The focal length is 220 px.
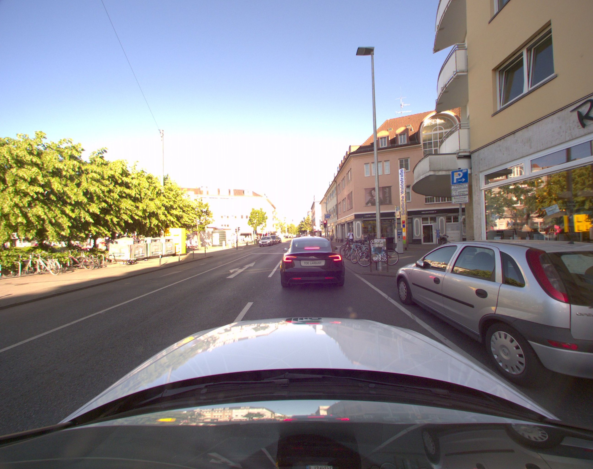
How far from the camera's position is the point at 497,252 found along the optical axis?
8.55 ft

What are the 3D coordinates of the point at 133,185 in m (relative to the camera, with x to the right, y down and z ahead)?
(-11.59, -3.23, 15.36)

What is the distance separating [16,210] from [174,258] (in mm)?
8587

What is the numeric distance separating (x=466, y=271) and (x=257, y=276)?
6675mm

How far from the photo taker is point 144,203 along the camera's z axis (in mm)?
16293

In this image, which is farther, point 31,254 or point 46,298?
point 31,254

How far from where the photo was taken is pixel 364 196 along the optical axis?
1061 inches

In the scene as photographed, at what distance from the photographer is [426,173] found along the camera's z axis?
888 cm

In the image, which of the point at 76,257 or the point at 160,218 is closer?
the point at 76,257

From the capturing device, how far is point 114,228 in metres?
14.4

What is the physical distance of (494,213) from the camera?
8.13 meters

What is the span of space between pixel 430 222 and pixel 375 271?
20.0 meters

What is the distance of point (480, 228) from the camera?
325 inches

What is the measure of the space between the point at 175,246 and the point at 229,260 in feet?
24.9

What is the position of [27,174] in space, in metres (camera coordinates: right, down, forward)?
(-11.86, -2.51, 9.62)

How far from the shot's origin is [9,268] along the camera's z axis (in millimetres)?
9629

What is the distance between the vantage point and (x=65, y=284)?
26.7ft

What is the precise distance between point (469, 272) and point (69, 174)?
16.6 meters

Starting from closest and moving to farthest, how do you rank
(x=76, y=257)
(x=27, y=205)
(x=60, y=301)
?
(x=60, y=301) → (x=27, y=205) → (x=76, y=257)

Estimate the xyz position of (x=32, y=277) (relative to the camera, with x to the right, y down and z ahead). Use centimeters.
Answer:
(-1161, 191, 959)

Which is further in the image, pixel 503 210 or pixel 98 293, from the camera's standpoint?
pixel 503 210

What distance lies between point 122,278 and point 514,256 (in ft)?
40.8

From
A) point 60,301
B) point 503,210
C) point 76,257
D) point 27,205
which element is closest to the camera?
point 60,301
